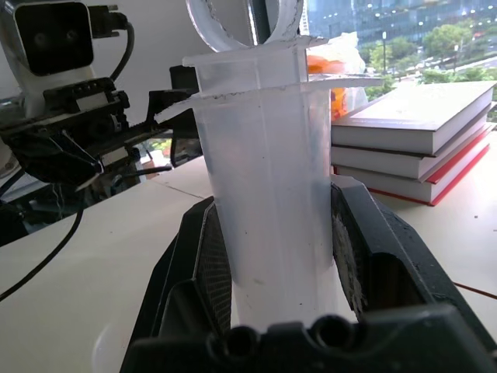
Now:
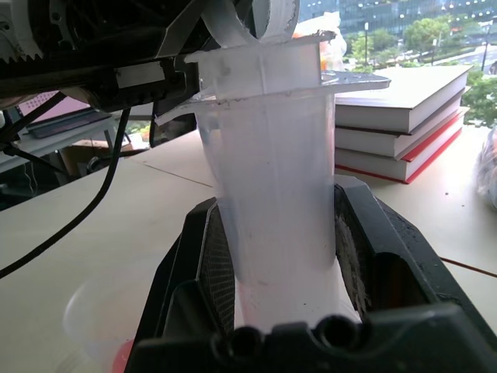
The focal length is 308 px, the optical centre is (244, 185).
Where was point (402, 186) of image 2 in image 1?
[428, 208]
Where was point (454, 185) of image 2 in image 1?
[484, 207]
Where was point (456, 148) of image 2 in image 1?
[483, 165]
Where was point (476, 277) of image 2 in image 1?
out of view
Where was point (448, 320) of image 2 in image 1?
on the gripper
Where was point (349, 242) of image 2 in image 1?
on the gripper
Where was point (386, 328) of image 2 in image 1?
on the gripper
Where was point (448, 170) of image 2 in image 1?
[476, 191]
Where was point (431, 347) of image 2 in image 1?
on the gripper
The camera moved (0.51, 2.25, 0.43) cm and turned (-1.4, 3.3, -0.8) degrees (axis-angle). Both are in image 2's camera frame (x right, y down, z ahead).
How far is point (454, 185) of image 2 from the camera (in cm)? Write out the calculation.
In image 1: (484, 207)
Lens distortion: small
Without the rotation = (484, 207) rotated by (1.4, -3.3, 0.8) degrees = (456, 202)
Disparity in y = 202 - 185 = 17 px
Pixels from centre = 202 - 185 = 17 px
Depth = (focal length × move down - pixels from centre × move ahead) / disparity = (308 × 2.25 - 17 × 0.43) / 17 = (693 - 7.31) / 17 = 685.69 / 17 = 40.3 cm
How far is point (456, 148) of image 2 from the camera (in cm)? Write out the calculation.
In image 1: (483, 165)
Lens distortion: small
Without the rotation = (483, 165) rotated by (1.4, -3.3, 0.8) degrees = (456, 162)
Disparity in y = 162 - 148 = 14 px
Pixels from centre = 162 - 185 = -23 px
Depth = (focal length × move down - pixels from centre × move ahead) / disparity = (308 × 2.25 - (-23) × 0.43) / 14 = (693 - (-9.89)) / 14 = 702.89 / 14 = 50.2 cm
